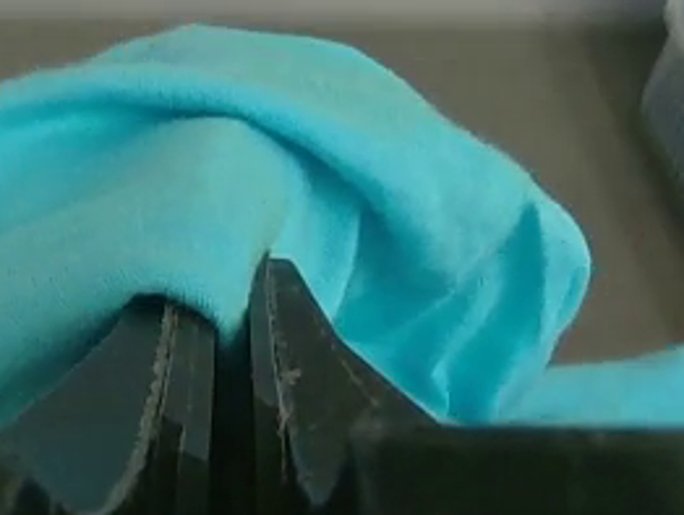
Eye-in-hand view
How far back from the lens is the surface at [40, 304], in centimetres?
13 centimetres.
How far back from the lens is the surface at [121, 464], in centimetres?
7 centimetres.
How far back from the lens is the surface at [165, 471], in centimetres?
7 centimetres.
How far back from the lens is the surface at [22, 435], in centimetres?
8 centimetres.
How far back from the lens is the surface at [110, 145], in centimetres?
14 centimetres.
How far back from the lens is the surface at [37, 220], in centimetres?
13 centimetres.
